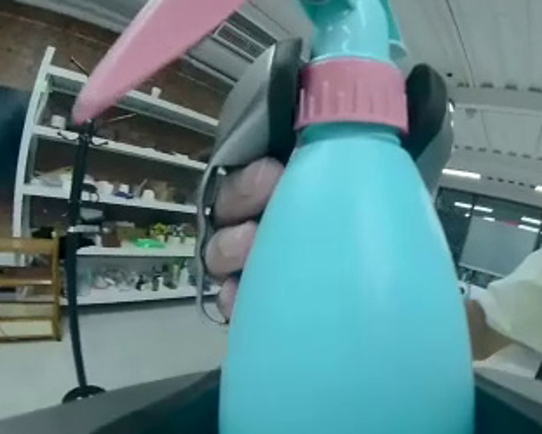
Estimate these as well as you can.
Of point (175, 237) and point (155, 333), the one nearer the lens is point (155, 333).
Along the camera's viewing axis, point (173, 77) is 2.75 m out.
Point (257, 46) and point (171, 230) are 1.99 m apart.
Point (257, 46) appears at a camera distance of 2.36 m.
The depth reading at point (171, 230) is 2.76 m.
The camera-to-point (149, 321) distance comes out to 2.24 m.
